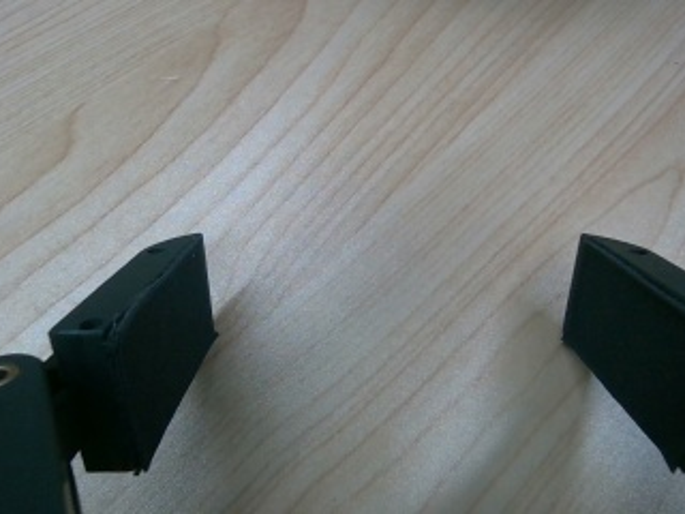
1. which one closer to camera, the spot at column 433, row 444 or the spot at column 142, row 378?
spot at column 142, row 378
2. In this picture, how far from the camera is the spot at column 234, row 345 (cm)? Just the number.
10.4
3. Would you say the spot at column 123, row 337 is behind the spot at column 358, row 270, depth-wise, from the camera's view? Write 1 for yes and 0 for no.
0
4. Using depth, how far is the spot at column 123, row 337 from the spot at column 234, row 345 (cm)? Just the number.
4.2
